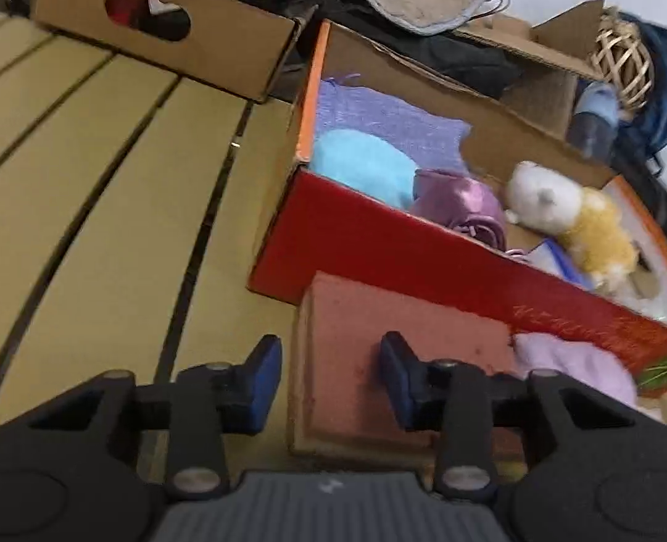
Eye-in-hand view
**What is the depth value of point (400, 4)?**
15.9 inches

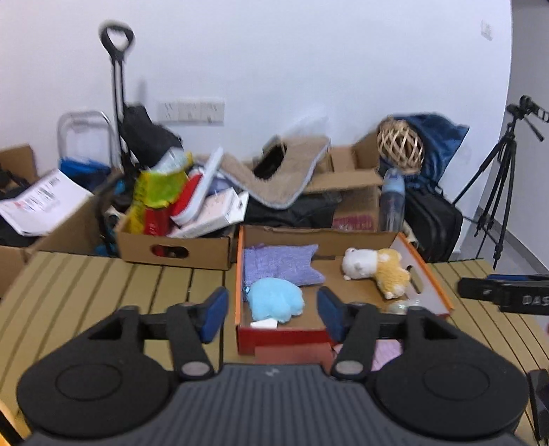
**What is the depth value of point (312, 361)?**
11.5 inches

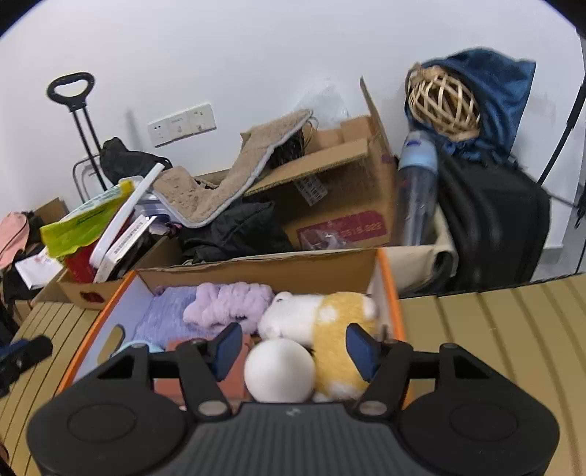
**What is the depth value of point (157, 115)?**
29.2 inches

